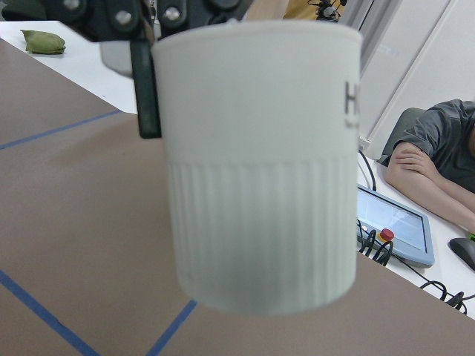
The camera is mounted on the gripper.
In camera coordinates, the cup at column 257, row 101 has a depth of 5 in.
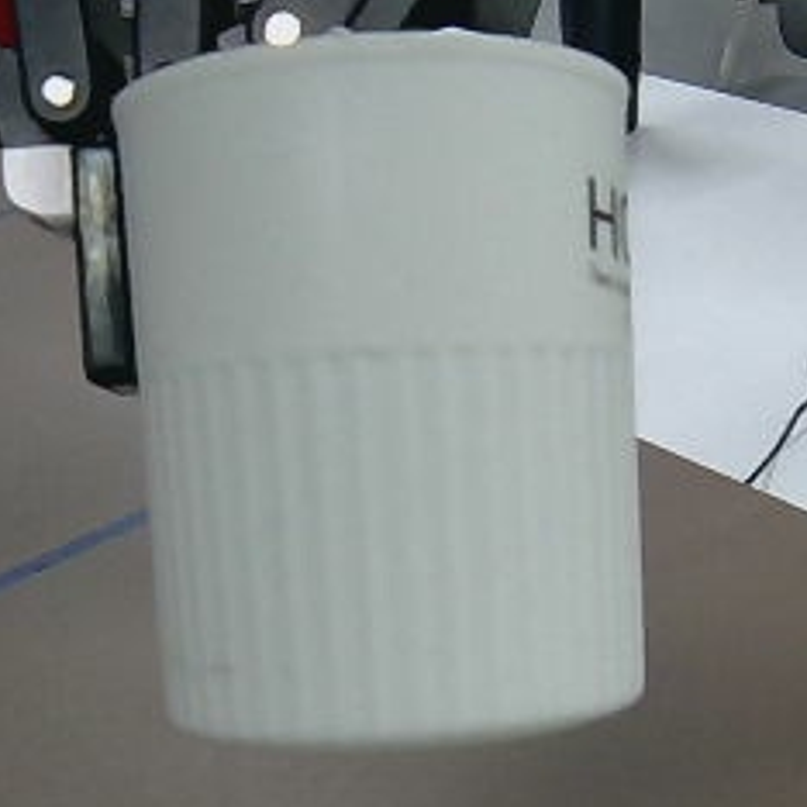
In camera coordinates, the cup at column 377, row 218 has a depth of 9 in.
